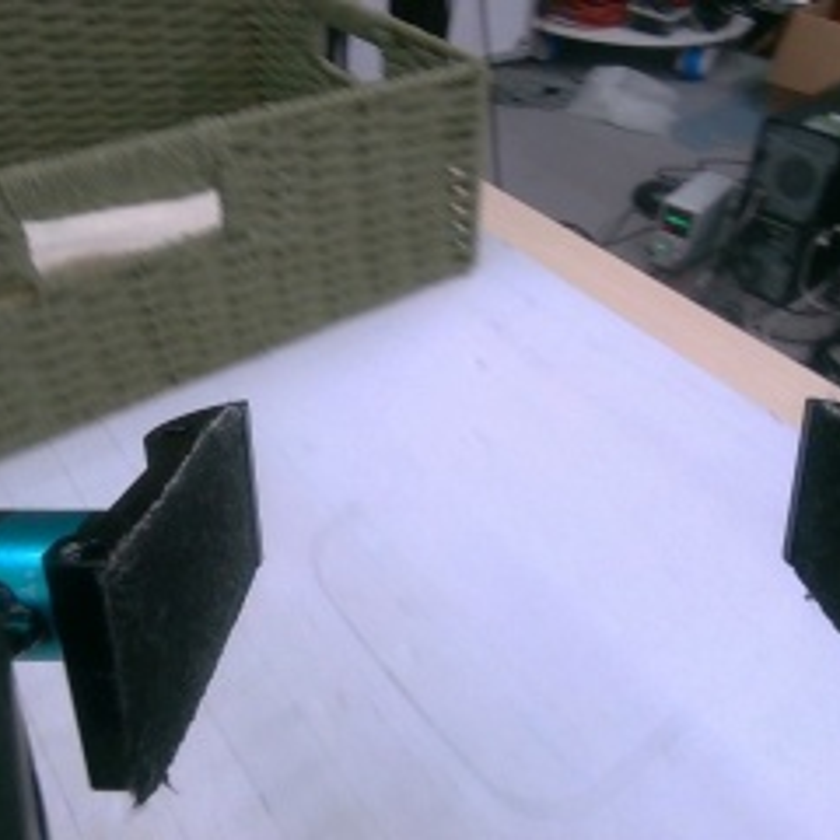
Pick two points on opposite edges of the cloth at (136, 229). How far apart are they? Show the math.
True size: about 7.9 cm
Edge pixels: (30, 249), (223, 214)
Size in pixels = sqrt((223 - 30)^2 + (249 - 214)^2) = 196 px
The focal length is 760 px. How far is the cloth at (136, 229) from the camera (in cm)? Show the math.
Depth = focal length * true size / size in pixels = 760 * 7.9 / 196 = 30.6 cm
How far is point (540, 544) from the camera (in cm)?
31.2
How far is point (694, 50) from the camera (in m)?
2.61
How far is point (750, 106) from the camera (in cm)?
247.5
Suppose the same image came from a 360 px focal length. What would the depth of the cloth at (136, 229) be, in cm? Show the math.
Depth = focal length * true size / size in pixels = 360 * 7.9 / 196 = 14.5 cm
